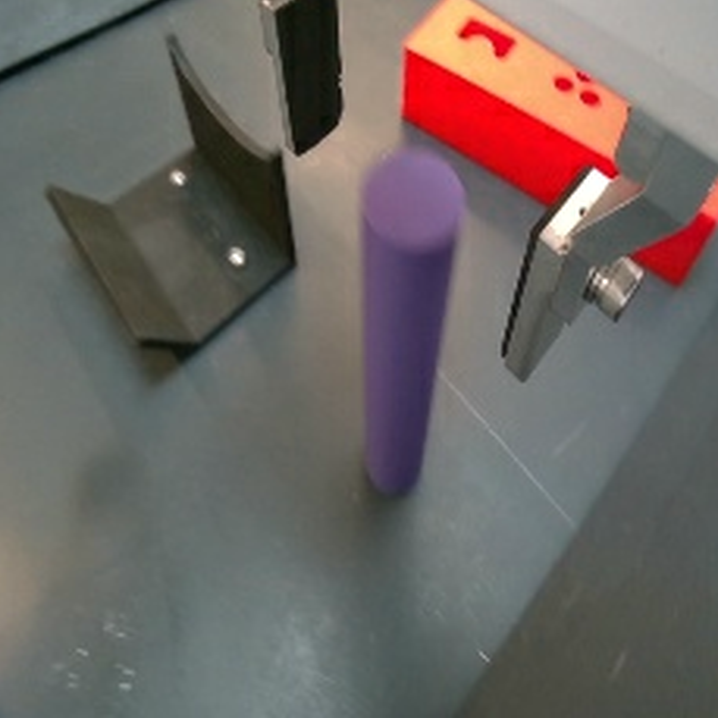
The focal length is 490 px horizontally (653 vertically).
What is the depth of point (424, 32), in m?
0.37
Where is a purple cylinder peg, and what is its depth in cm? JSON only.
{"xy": [412, 205], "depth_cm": 15.0}
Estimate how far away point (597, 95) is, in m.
0.34
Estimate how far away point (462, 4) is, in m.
0.39
